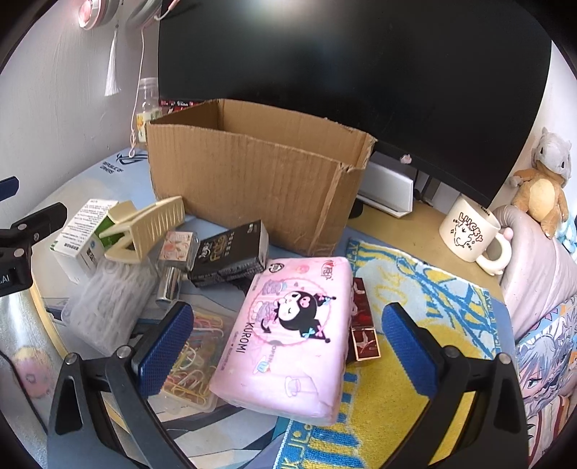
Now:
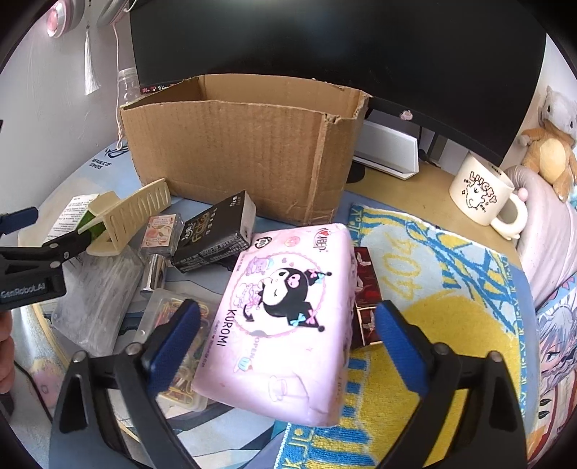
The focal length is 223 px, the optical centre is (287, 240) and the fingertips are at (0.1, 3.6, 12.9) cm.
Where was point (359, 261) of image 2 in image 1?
[355, 289]
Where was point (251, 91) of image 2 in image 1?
[267, 121]
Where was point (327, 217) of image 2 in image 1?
[330, 249]
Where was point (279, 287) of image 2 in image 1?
[292, 306]
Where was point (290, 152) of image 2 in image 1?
[305, 191]
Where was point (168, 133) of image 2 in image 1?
[193, 156]
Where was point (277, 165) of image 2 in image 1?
[292, 200]
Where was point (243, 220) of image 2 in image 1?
[260, 247]
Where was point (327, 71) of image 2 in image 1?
[338, 111]
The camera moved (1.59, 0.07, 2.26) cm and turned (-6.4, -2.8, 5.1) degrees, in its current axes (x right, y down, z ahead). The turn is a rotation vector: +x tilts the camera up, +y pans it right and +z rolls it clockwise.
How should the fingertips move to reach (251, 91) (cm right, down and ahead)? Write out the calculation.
Same point in image 1: (267, 121)
Lens distortion: too large to triangulate
Depth by eye: about 24.4 cm
Right of the camera: about -4.8 cm
Down from the camera: about -19.7 cm
From the fingertips = (right, down, depth) - fingertips = (-4.8, -19.7, 24.4) - (0.1, 3.6, 12.9) = (-4.9, -23.3, 11.5) cm
Would closing now pinch that exact spot? no
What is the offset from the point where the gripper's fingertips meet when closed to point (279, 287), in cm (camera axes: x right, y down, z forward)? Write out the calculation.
Same point in image 1: (292, 306)
Lens distortion: small
Corrected for the turn = (292, 306) rotated by (6.4, 2.8, -5.1) degrees = (307, 279)
Parallax in x = 307 - 279 = 28 px
Pixels from centre = 307 - 287 = 20 px
Depth = (focal length * move right - pixels from centre * move ahead) / parallax = (223 * 1.59 - 20 * 2.26) / 28 = (354.57 - 45.2) / 28 = 309.37 / 28 = 11.0 cm
Right of the camera = (x - centre x) * depth / focal length = (279 - 287) * 11.0 / 223 = -0.4 cm
Down from the camera = (y - centre y) * depth / focal length = (287 - 240) * 11.0 / 223 = 2.3 cm
From the fingertips = (right, down, depth) - fingertips = (-0.4, 2.3, 11.0) - (0.1, 3.6, 12.9) = (-0.5, -1.3, -1.9) cm
Would closing now pinch that exact spot? maybe
